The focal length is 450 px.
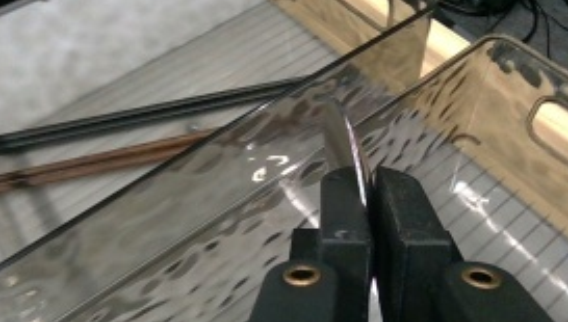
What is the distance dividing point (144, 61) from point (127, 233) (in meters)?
0.171

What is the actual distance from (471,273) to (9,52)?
29.0 centimetres

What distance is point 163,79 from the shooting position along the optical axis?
32.0 cm

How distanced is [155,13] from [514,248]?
26.4cm

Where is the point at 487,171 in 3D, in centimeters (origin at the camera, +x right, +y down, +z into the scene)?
(11.7, 0.6, 25.0)

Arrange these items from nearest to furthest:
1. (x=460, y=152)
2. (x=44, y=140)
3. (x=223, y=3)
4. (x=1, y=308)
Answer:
(x=1, y=308), (x=460, y=152), (x=44, y=140), (x=223, y=3)

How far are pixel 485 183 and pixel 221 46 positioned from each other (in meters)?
0.204

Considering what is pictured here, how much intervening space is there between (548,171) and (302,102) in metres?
0.133

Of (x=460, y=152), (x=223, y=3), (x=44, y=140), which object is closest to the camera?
(x=460, y=152)

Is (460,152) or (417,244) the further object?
(460,152)

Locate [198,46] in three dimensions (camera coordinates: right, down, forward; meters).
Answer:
(-0.061, -0.083, 0.336)

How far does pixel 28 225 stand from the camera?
267mm

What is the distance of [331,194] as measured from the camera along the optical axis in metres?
0.093

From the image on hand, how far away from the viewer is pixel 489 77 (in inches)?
8.74

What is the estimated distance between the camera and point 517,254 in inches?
8.66

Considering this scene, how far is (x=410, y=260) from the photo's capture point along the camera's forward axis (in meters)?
0.073

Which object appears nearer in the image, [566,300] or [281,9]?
[566,300]

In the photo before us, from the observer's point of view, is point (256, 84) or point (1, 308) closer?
point (1, 308)

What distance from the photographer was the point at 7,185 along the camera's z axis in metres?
0.278

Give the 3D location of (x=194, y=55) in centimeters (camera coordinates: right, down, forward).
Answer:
(-6.3, -7.6, 33.0)

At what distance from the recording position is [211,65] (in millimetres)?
322

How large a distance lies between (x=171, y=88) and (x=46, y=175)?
3.69 inches

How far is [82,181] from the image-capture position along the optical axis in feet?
0.916
